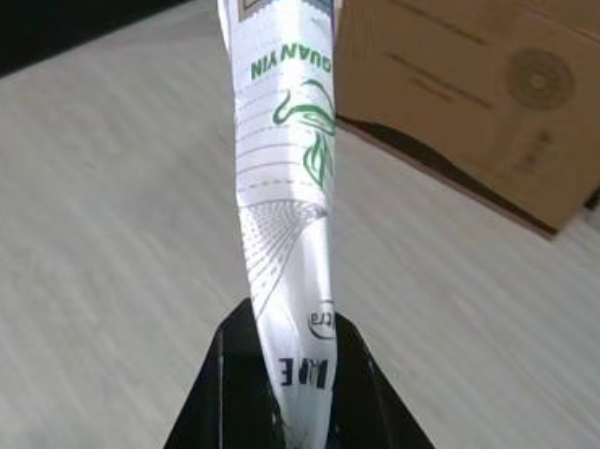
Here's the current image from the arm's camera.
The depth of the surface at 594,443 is 87.7cm.
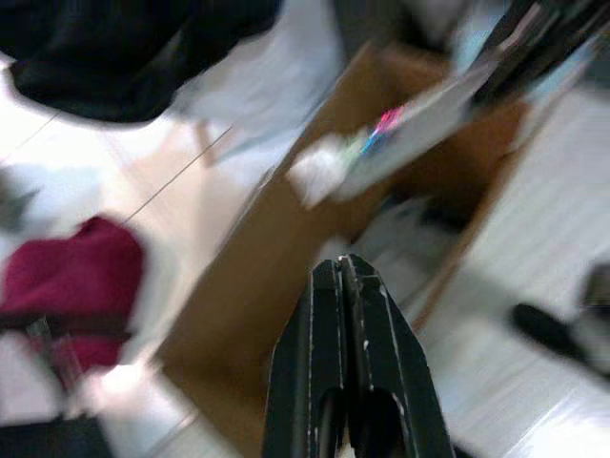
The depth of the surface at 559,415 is 58.7cm.
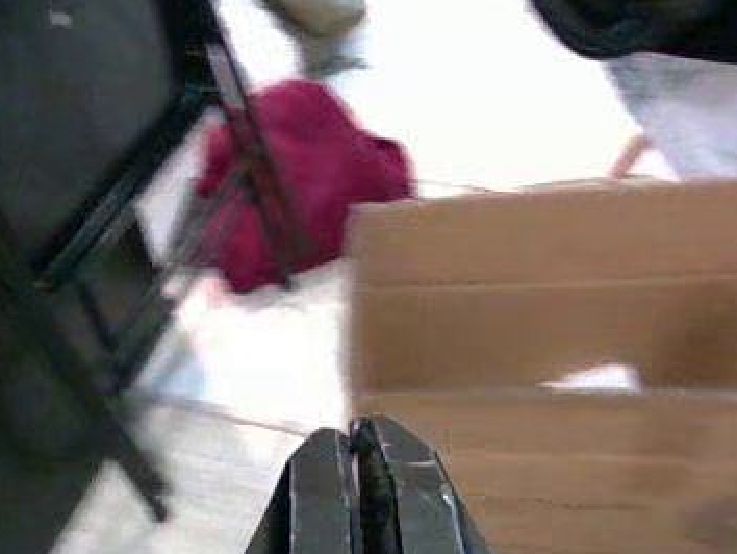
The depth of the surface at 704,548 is 64.5cm.
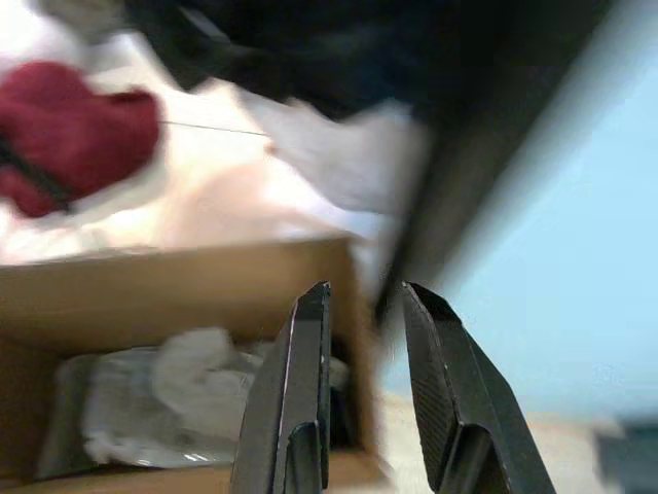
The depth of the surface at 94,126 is 83.6cm.
